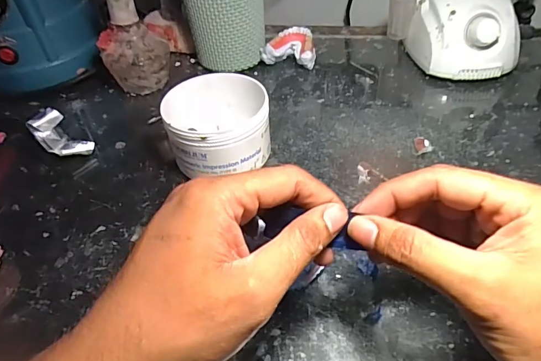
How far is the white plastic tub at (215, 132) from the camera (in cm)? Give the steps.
Endpoints: (161, 121), (269, 121)
True span: about 9.9 cm
Apparent span = 269 - 161 = 108 px
Focal length: about 410 px
Distance from the camera = focal length * true span / apparent span = 410 * 9.9 / 108 = 37.6 cm
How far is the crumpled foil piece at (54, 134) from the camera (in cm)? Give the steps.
Endpoints: (40, 110), (91, 154)
True span: about 6.8 cm
Apparent span = sqrt((91 - 40)^2 + (154 - 110)^2) = 67 px
Distance from the camera = focal length * true span / apparent span = 410 * 6.8 / 67 = 41.6 cm
